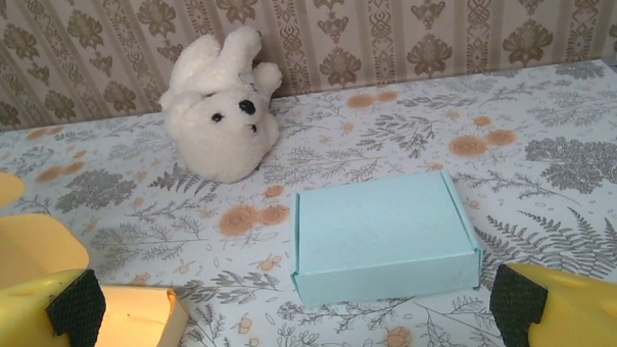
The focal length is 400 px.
- Which way should the end effector shift to line up with the closed teal box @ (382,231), left or right?
- Right
- What's the lateral misalignment of the white plush bear relative to the jaws? Roughly is fine.
- Left by 87 millimeters
- What distance along the pointing axis separates the jaws from the white plush bear? Roughly is fine.
- 378 millimeters
- Please estimate how far the closed teal box lies ahead of the gripper tips along its pointing axis. Roughly is fine.
- 205 millimeters
